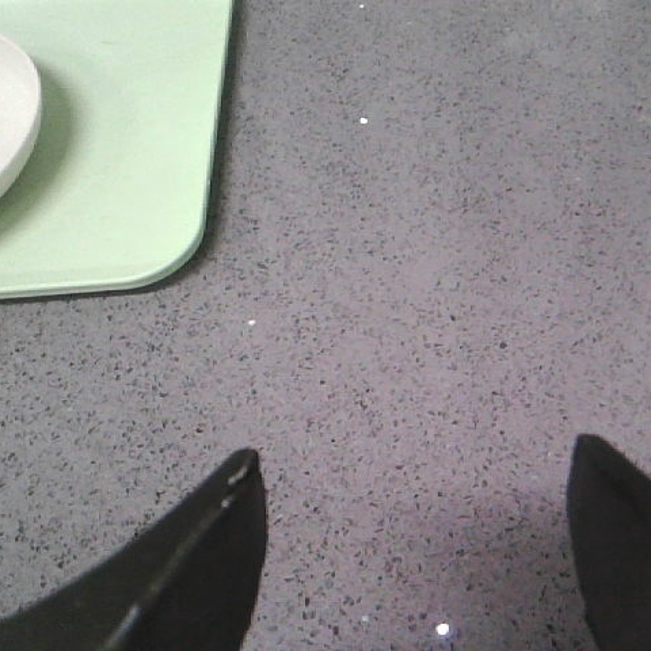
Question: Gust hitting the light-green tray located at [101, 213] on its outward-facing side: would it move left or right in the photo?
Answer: right

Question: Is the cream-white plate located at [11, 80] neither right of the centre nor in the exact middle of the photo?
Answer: yes

